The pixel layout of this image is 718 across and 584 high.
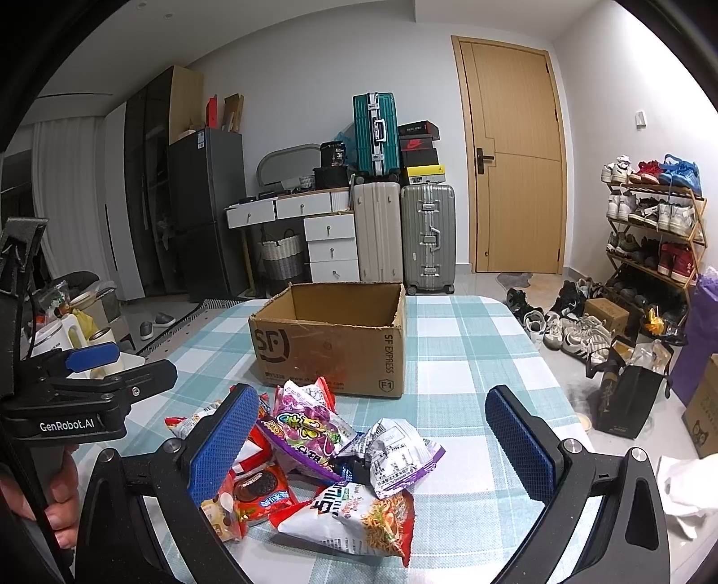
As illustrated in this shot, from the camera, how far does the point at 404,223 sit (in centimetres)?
170.9

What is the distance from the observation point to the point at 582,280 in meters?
1.510

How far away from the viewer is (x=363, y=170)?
163.7cm

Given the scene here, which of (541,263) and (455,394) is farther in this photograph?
(541,263)

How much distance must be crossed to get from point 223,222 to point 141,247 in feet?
3.763

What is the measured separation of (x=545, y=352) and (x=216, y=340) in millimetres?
1273

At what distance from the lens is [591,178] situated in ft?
4.930

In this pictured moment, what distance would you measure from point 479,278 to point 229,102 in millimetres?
2685

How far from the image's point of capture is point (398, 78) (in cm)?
164.0

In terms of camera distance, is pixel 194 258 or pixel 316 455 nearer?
pixel 316 455

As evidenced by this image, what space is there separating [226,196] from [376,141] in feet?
3.991

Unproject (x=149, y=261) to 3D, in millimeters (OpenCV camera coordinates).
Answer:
(-2201, -485, 2024)

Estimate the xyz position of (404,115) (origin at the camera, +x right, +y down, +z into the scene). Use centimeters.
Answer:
(25.8, -154.3, 177.3)

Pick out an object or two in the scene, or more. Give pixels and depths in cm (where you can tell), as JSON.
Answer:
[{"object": "purple packet", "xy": [305, 431], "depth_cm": 20.7}, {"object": "orange noodle packet", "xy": [359, 517], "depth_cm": 13.5}, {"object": "silver packet", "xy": [395, 454], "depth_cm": 18.1}, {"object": "shoe rack", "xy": [651, 234]}]

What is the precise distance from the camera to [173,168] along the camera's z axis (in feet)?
5.132

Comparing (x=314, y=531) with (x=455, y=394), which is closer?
(x=314, y=531)

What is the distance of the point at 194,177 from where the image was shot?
159.0 cm

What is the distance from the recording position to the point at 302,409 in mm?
225
